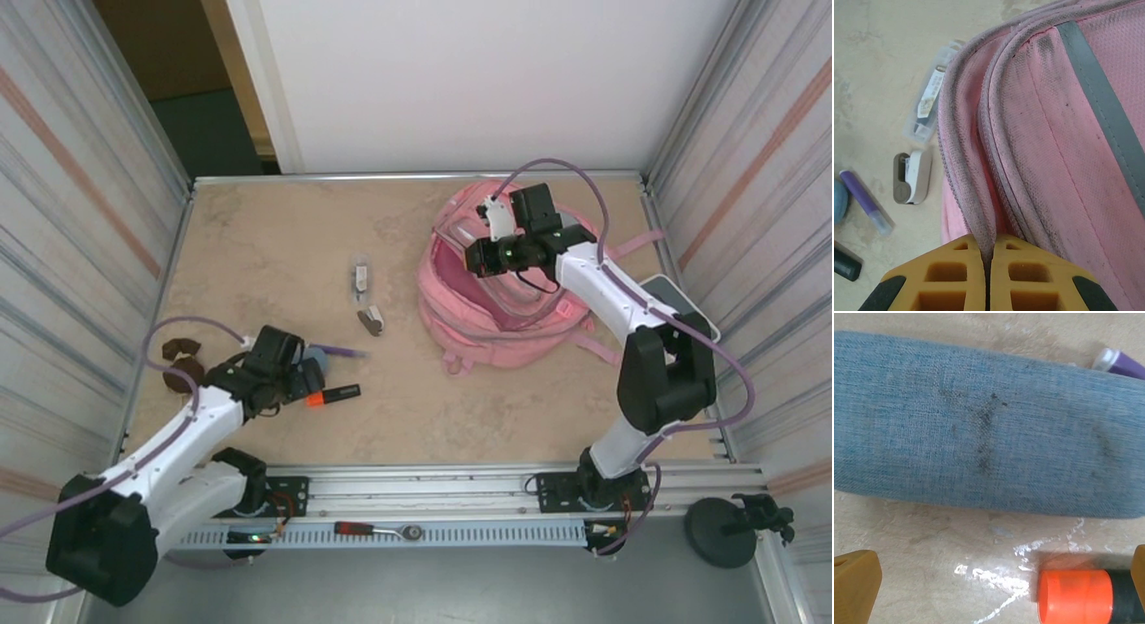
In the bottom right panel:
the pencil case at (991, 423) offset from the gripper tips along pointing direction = 19 mm
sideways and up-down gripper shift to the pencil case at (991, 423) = 6 mm left; 47 mm up
